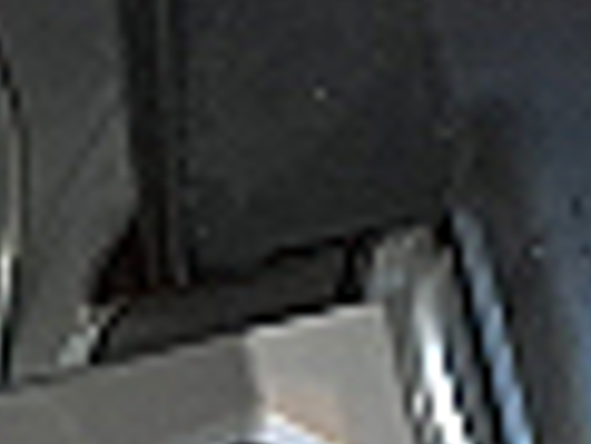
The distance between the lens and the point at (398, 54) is 48cm.
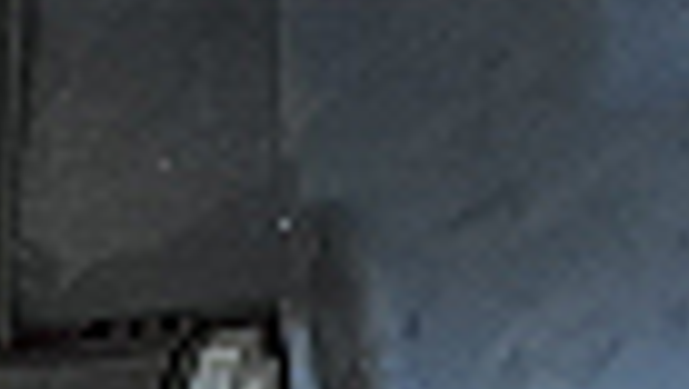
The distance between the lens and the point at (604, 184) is 40cm.
